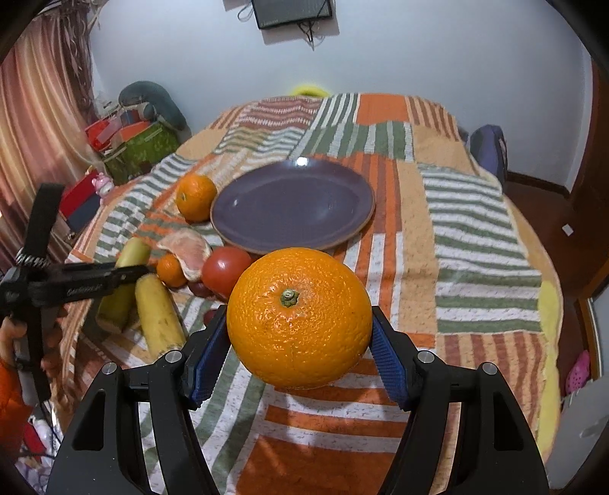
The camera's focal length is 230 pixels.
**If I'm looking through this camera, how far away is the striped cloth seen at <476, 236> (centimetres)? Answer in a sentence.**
The camera sees the striped cloth seen at <476, 236> at a depth of 20.0 cm.

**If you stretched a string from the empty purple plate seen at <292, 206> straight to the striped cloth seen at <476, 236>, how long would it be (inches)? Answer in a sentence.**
Measured in 3D, the distance from the empty purple plate seen at <292, 206> to the striped cloth seen at <476, 236> is 8.5 in.

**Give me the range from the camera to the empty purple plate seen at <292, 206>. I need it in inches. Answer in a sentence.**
The distance between the lens and the empty purple plate seen at <292, 206> is 10.9 in.

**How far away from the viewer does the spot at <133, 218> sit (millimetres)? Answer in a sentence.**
The distance between the lens and the spot at <133, 218> is 310 mm.

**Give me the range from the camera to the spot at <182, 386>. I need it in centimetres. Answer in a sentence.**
From the lens, the spot at <182, 386> is about 6.1 cm away.

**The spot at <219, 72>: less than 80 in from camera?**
yes

